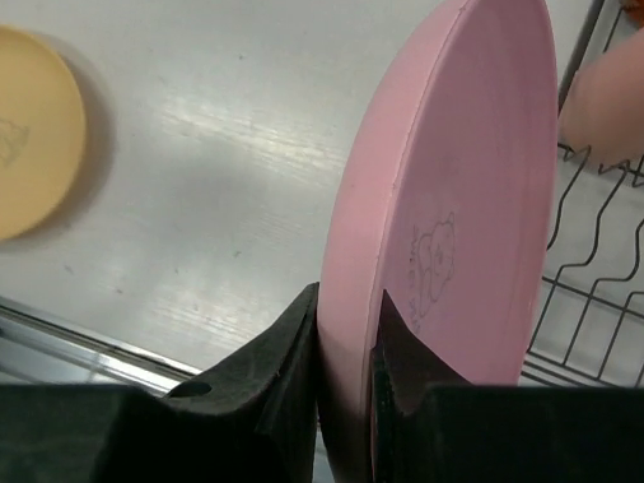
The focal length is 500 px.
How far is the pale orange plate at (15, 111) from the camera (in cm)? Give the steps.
Actual size ≈ 18.7 cm
Edge pixels: (16, 31), (16, 235)
Size in pixels = 235 - 31 = 204 px
Distance = focal length · actual size / size in pixels = 500 · 18.7 / 204 = 45.8 cm
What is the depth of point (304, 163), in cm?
45.2
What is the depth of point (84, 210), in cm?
46.3
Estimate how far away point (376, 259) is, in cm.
9.9
